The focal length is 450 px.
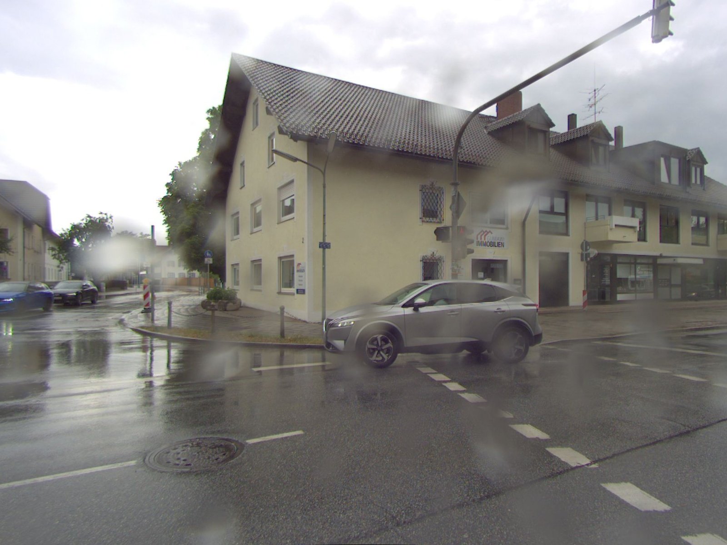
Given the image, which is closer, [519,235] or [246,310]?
[246,310]

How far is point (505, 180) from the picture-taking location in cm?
2034

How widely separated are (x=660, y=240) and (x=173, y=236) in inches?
1217

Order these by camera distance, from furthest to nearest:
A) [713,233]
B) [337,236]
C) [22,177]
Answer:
[22,177] → [713,233] → [337,236]

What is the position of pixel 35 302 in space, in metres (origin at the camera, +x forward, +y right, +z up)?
(21.59, -15.78, -1.38)

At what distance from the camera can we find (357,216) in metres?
16.6

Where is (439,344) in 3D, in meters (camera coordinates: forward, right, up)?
(8.29, 1.41, -1.29)

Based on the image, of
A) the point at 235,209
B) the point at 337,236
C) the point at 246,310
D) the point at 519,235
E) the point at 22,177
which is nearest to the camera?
the point at 337,236

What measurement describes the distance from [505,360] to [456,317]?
1294mm

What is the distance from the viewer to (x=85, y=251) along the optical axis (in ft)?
189

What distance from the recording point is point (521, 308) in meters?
8.68

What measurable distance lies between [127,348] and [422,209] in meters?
14.9

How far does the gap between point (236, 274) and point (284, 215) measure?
7.66 meters

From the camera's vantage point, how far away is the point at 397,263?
684 inches

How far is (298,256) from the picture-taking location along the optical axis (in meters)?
16.1

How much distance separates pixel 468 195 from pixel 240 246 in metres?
11.8

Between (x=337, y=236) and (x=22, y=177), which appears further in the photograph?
(x=22, y=177)

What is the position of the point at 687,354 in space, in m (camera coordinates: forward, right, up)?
(9.29, 6.76, -1.64)

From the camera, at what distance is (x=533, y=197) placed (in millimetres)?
21097

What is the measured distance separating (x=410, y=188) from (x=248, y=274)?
9.31m

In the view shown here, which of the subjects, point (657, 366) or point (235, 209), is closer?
point (657, 366)

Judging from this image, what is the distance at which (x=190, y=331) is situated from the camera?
1271 cm

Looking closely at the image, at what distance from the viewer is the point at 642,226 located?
25.6m
